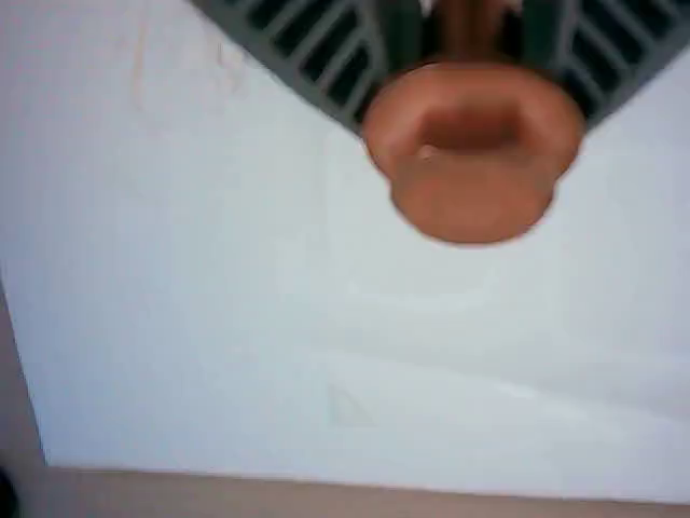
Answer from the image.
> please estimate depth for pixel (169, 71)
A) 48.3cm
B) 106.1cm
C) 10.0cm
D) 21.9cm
D)
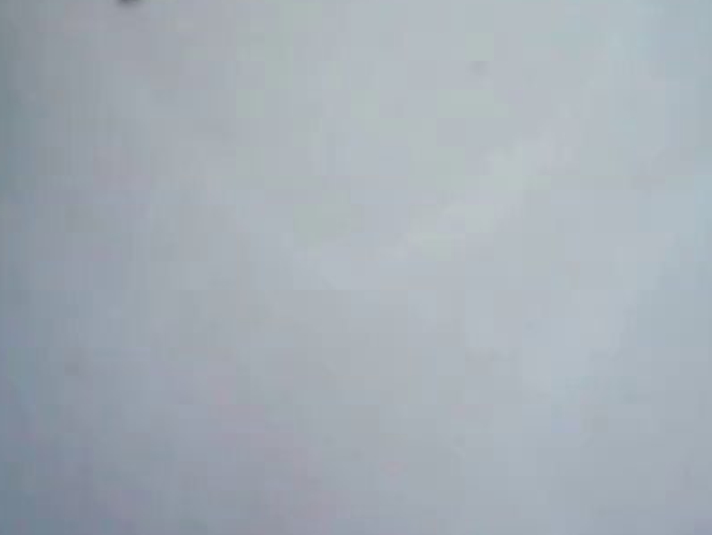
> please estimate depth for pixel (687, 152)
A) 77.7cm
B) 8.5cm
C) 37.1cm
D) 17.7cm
D)
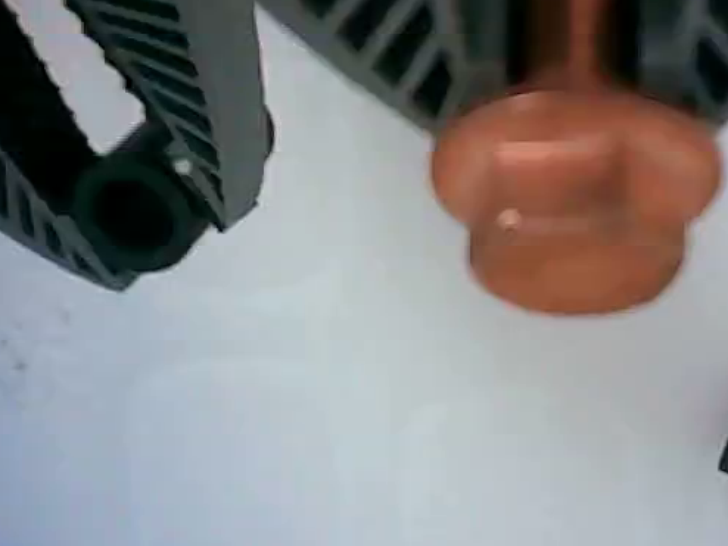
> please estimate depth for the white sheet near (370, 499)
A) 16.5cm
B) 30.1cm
B)
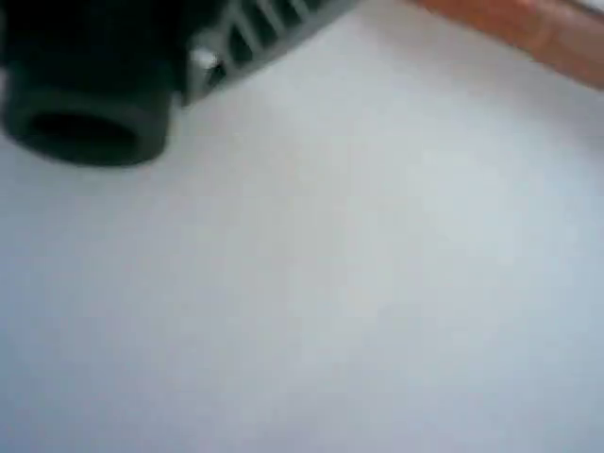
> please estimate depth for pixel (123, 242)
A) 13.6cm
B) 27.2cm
A)
